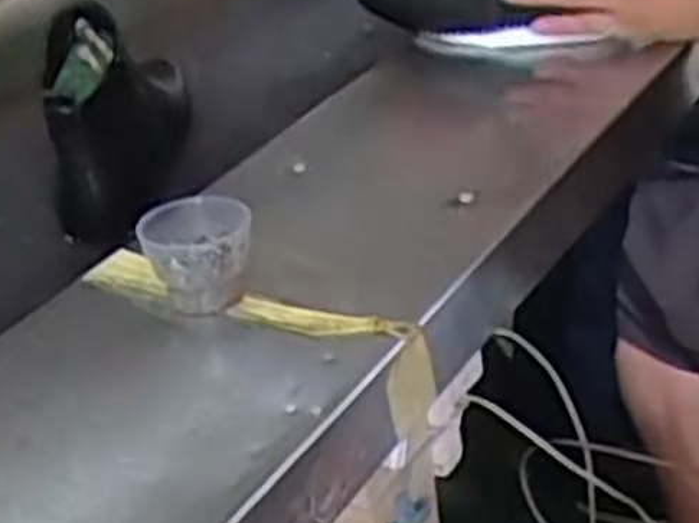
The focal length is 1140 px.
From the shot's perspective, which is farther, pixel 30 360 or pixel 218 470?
pixel 30 360

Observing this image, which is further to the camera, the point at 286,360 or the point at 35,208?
the point at 35,208

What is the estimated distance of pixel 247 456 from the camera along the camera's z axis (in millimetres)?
539

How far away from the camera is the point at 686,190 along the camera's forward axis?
101.7cm

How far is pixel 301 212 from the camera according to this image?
2.713 feet

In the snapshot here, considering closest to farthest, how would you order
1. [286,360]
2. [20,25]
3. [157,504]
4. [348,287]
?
[157,504], [286,360], [348,287], [20,25]

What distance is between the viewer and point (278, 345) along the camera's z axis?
0.62 metres

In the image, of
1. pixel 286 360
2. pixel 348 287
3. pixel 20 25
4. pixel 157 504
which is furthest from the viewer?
pixel 20 25

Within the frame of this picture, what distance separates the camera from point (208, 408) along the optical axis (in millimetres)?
578

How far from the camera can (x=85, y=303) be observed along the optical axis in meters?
0.68

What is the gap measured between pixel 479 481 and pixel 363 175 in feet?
2.71

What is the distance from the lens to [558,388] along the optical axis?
42.37 inches

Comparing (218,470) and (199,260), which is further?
(199,260)

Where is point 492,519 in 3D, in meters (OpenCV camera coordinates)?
(0.197, 0.358, 1.577)

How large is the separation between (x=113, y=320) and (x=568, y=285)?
499mm

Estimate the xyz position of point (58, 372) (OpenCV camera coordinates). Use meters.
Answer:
(-0.159, 0.061, 0.616)

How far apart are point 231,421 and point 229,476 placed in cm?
4.5

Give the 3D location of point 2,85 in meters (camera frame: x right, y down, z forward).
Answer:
(-0.349, -0.176, 1.143)

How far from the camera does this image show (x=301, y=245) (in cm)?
80.1

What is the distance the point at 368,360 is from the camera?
0.60 meters

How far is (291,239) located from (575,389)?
0.42 m

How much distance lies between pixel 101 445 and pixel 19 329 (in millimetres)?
135

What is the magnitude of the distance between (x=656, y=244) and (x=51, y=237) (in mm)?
530
